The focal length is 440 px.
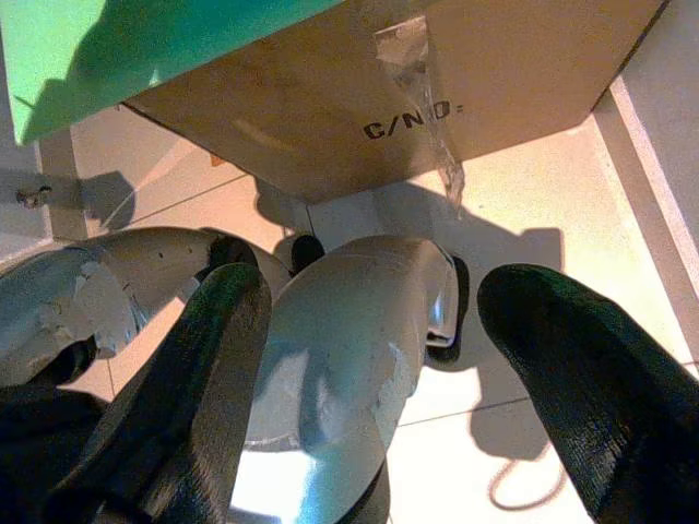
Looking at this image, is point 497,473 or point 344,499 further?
point 497,473

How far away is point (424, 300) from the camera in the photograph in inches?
10.36

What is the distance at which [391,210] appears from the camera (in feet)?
2.404

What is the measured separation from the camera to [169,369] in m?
0.065

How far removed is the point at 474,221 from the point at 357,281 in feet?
1.691

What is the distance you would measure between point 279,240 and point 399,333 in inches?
23.63

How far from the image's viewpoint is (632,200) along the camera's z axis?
2.052ft

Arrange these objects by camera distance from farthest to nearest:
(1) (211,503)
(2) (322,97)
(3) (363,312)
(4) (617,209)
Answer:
(4) (617,209) > (2) (322,97) > (3) (363,312) > (1) (211,503)

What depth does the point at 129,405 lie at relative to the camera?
62 mm

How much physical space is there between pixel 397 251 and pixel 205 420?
217mm

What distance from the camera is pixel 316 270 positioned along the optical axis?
9.50 inches

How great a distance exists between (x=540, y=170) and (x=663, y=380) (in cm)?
67.5

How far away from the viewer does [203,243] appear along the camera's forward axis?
465 mm

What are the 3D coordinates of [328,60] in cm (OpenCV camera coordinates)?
(-1.8, -16.6, 37.0)

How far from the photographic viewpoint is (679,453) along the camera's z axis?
5.5 centimetres

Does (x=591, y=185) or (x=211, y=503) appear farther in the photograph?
(x=591, y=185)

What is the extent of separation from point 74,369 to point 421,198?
543 millimetres

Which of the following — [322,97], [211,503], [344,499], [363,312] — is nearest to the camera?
[211,503]

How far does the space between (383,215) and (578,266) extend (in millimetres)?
303

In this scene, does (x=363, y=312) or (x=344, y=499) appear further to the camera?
(x=363, y=312)

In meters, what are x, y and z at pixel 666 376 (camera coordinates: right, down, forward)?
(0.044, 0.016, 0.061)

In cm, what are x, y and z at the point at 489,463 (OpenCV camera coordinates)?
(20.7, 30.3, 65.4)

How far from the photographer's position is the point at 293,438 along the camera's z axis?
15.3cm
